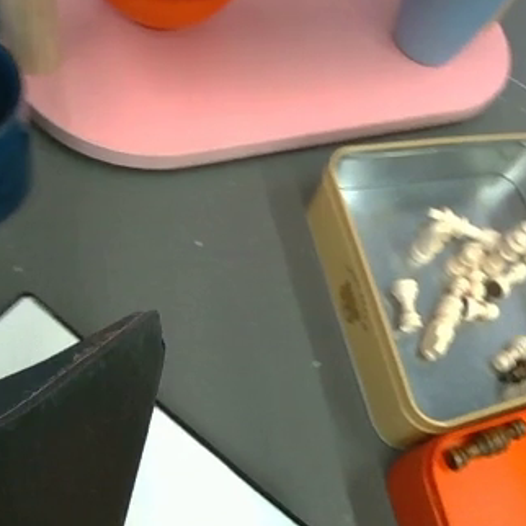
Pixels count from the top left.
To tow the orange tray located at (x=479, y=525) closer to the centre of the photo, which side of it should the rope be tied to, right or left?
Left
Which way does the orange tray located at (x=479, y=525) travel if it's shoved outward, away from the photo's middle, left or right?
Right
